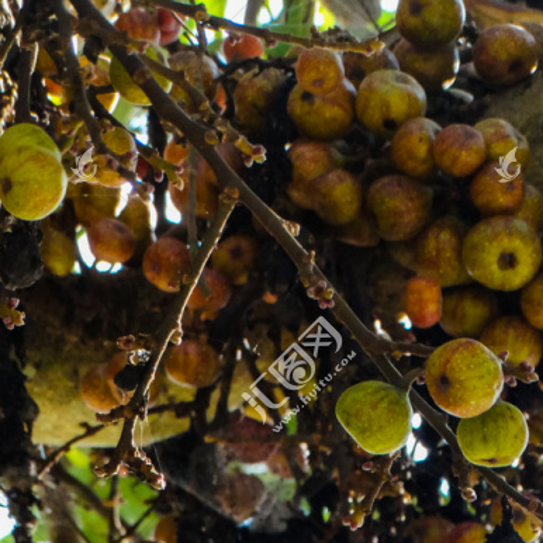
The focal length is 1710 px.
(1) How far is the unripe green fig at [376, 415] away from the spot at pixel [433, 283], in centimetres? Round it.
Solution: 17
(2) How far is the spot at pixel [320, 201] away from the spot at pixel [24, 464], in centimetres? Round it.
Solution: 21
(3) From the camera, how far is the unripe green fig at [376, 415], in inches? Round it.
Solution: 29
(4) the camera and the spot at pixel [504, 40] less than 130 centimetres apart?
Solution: Yes.
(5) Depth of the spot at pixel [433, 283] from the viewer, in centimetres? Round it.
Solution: 88
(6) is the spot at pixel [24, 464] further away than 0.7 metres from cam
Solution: Yes.
